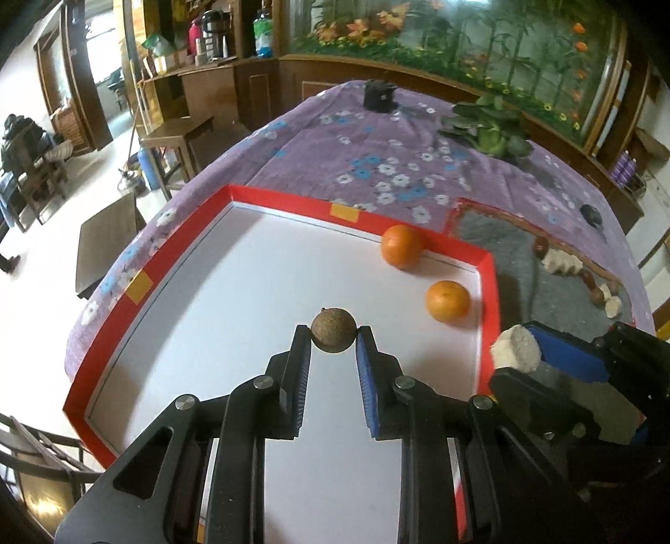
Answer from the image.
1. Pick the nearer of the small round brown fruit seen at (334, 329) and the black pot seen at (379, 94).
The small round brown fruit.
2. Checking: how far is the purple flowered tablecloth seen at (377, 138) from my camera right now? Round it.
36 cm.
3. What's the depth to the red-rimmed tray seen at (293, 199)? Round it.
23 cm.
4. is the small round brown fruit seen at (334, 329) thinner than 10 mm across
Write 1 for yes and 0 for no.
0
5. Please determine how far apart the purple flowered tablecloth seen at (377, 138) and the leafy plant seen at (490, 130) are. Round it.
21 cm.
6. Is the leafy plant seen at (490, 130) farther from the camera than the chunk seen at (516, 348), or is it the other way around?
The leafy plant.
